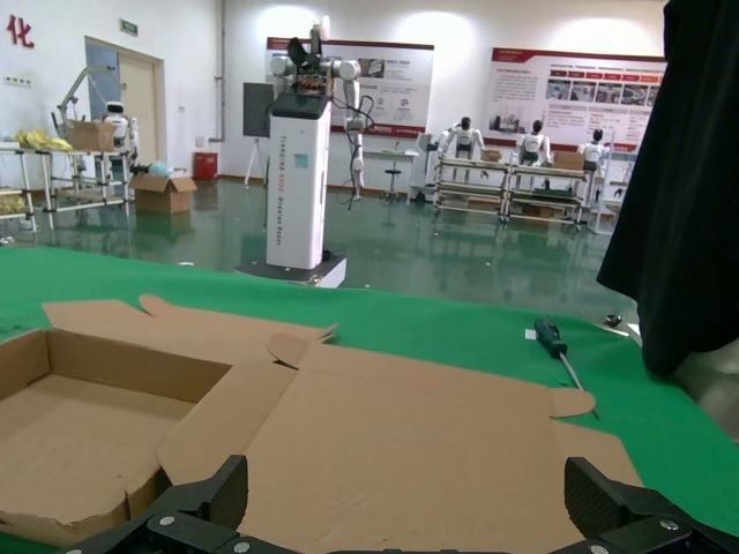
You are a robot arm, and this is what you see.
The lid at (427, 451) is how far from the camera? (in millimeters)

373

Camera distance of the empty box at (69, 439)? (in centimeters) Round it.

39

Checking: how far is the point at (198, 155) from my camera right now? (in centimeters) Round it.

670

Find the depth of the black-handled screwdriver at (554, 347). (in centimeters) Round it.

64

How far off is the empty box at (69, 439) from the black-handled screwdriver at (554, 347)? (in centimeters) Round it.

58

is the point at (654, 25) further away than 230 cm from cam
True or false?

True

